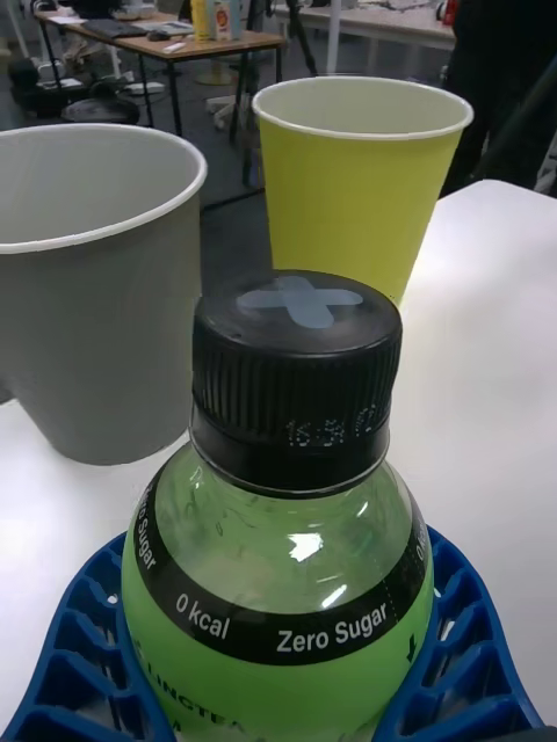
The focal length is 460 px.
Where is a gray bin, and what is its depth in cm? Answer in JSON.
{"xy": [88, 290], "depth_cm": 26.7}
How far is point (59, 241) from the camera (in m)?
0.237
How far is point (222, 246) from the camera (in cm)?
219.4
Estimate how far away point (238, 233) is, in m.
2.289
